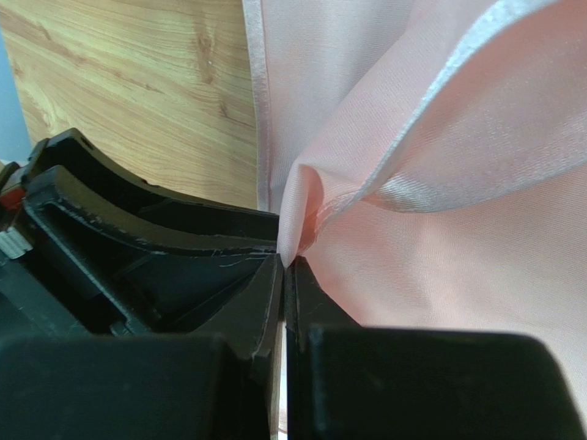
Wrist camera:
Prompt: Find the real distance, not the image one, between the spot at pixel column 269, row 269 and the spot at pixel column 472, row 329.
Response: ~3.8 inches.

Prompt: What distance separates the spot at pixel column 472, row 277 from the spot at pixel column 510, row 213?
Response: ~1.2 inches.

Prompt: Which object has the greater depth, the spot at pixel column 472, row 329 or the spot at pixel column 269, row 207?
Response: The spot at pixel column 269, row 207.

